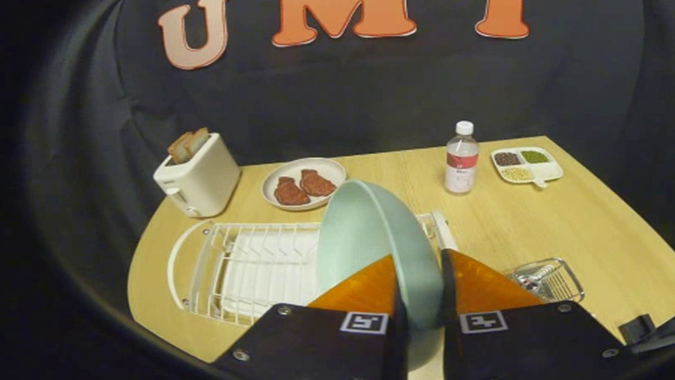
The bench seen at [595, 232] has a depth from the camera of 342 millimeters.
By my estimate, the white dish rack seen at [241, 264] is 480 millimeters from the camera.
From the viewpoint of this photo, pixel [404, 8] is 479 millimeters away.
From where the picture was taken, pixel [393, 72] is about 601 millimeters away.
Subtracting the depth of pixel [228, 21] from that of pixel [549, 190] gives -91 millimeters.
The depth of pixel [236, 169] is 734 millimeters.
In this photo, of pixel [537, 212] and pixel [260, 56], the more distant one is pixel [260, 56].
